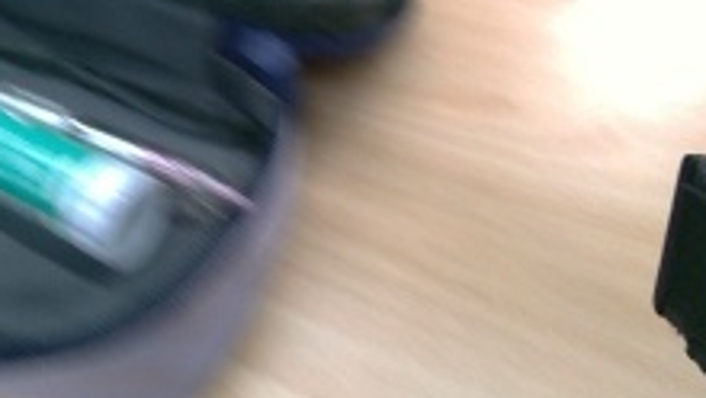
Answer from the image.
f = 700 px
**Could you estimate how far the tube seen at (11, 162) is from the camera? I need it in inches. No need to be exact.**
Close to 7 inches.

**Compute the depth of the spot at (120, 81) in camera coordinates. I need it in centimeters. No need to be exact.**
22 centimeters from the camera.

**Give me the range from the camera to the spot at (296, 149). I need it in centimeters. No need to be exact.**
About 22 centimeters from the camera.

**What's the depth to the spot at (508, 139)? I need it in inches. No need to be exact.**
The depth is 9 inches.

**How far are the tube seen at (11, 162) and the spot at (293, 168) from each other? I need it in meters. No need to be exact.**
0.08 meters or so.

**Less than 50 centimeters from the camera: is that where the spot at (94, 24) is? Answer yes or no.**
yes

